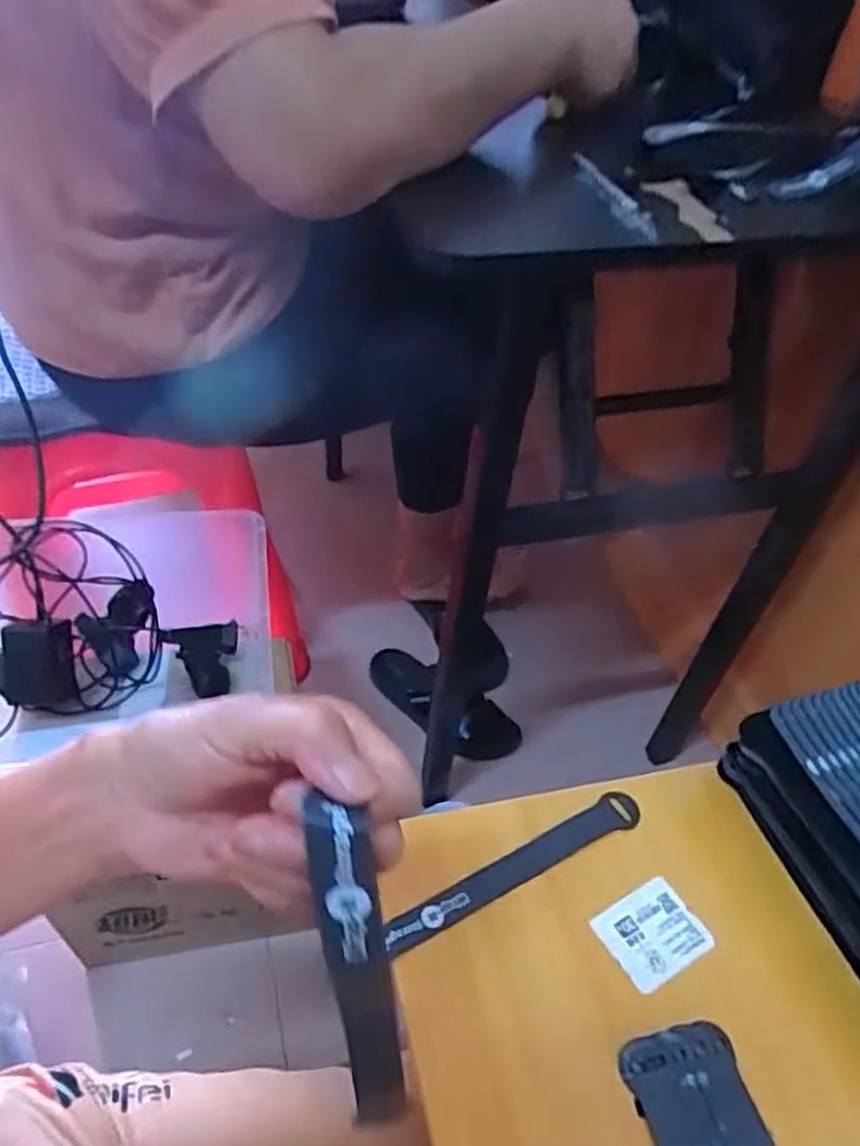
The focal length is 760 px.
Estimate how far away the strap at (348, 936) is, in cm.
27.0
